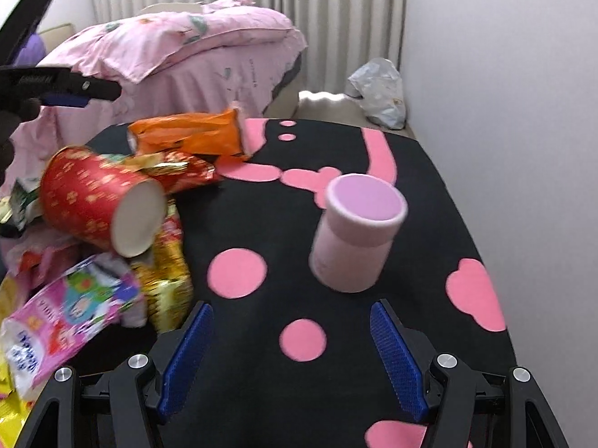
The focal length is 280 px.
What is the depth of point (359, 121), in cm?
165.0
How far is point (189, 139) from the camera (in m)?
0.265
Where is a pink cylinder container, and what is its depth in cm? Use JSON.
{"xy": [356, 234], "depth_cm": 15.3}
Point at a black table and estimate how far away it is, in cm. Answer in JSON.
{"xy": [255, 401], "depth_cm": 13.3}
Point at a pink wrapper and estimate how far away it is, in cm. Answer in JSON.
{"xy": [65, 319], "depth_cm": 12.4}
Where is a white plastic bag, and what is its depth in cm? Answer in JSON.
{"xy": [377, 89], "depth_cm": 146.9}
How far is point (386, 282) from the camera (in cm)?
19.6
